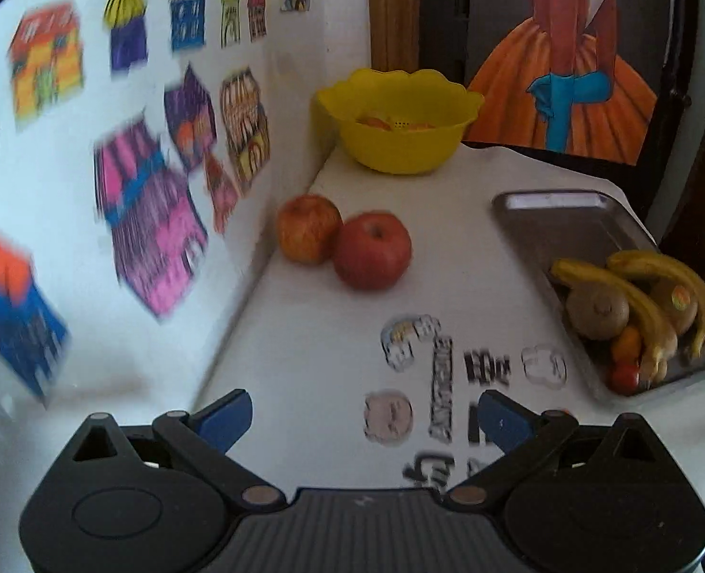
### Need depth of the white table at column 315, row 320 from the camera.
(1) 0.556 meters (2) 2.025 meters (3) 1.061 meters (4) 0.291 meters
(4)

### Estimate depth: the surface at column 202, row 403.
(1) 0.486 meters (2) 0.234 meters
(2)

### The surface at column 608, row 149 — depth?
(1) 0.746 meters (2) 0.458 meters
(1)

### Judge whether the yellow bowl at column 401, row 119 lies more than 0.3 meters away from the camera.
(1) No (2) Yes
(2)

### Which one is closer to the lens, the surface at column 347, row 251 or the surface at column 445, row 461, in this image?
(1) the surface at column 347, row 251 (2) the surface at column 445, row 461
(2)

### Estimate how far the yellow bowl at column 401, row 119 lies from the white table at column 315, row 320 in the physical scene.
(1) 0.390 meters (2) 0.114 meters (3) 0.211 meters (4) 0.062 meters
(1)

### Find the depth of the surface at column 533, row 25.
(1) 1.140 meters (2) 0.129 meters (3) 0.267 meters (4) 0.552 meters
(4)

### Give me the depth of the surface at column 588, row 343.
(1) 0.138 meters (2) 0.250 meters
(2)

